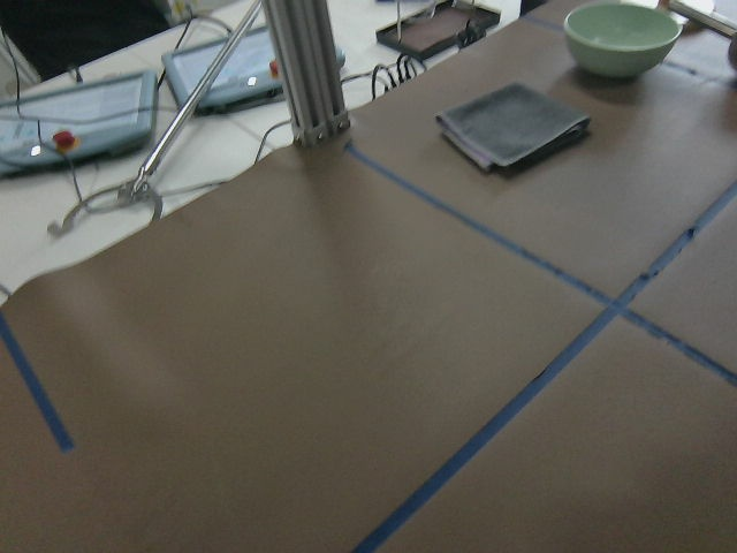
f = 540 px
Work out which of the point at (427, 219) and the point at (253, 454) is closer to the camera. Use a full sentence. Answer: Of the point at (427, 219) and the point at (253, 454), the shallower in depth is the point at (253, 454).
How far is the point at (717, 203) from where the picture was taken? Use a full sentence. Answer: The distance from the camera to the point at (717, 203) comes out to 18.5 inches.
From the camera's point of view, is the point at (285, 228) more than 9 inches away? Answer: Yes.
I want to know how far the point at (546, 425) is from the camera. Use a full sentence. Answer: The camera is separated from the point at (546, 425) by 14.2 inches.
farther from camera: the point at (306, 388) or the point at (477, 106)? Use a full sentence. Answer: Between the point at (306, 388) and the point at (477, 106), the more distant from the lens is the point at (477, 106).
Distance from the point at (306, 388) to the point at (717, 203)? Use a full sentence. Answer: The real-world distance between the point at (717, 203) and the point at (306, 388) is approximately 15.3 inches.
Please estimate how far the point at (253, 454) lies from the point at (285, 228). Use a full sentence. Answer: The point at (285, 228) lies at a distance from the point at (253, 454) of about 8.1 inches.
How far do you reckon the point at (427, 219) is from the point at (546, 425)? Use a full sentence. Answer: The actual distance between the point at (427, 219) and the point at (546, 425) is close to 8.1 inches.
